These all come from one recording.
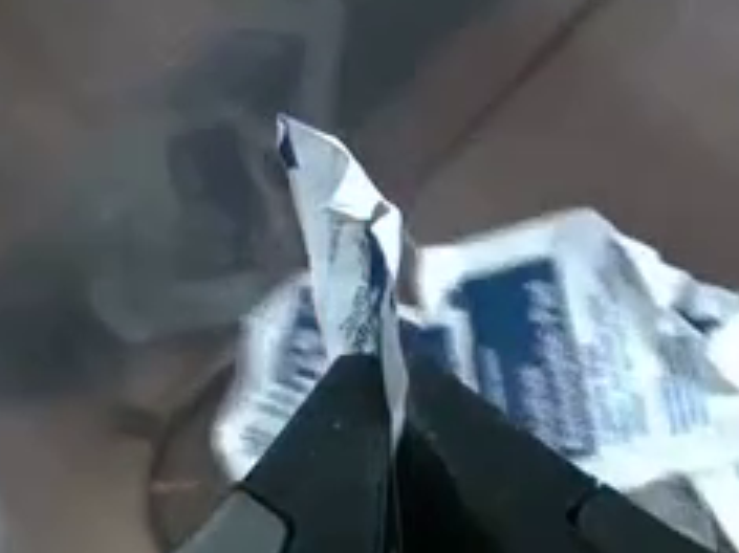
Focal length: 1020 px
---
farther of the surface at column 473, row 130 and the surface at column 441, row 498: the surface at column 473, row 130
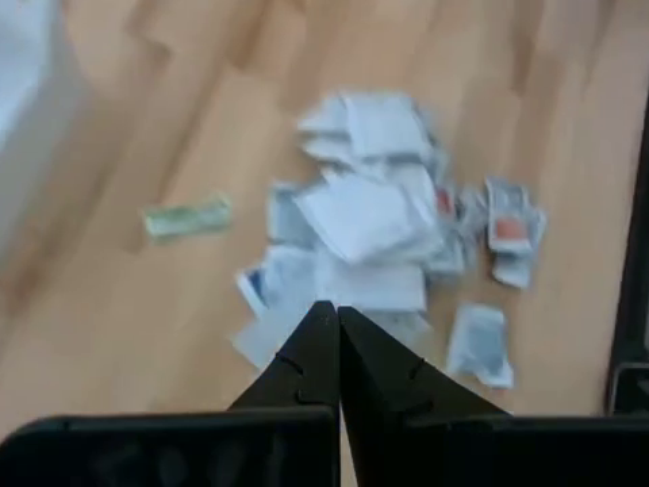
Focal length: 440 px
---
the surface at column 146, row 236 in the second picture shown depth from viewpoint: 286 millimetres
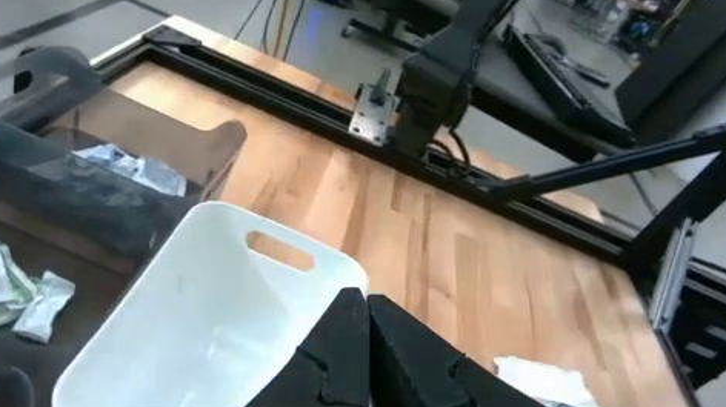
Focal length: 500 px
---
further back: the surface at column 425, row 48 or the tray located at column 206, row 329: the surface at column 425, row 48
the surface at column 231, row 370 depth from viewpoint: 347 millimetres
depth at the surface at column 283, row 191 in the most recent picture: 545 millimetres
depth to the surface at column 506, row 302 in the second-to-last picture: 303 millimetres
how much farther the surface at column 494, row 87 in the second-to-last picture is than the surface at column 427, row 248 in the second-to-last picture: 96 millimetres
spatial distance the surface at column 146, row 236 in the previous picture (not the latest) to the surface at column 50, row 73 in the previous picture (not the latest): 113 millimetres
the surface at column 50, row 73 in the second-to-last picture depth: 257 millimetres
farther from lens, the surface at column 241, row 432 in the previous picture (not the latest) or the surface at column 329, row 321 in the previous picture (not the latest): the surface at column 329, row 321 in the previous picture (not the latest)
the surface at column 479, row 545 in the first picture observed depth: 73 millimetres
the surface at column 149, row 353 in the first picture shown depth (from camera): 200 millimetres
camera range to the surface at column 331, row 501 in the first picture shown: 73 millimetres
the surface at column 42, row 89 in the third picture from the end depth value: 217 millimetres
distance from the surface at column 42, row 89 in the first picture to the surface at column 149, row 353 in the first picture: 65 millimetres
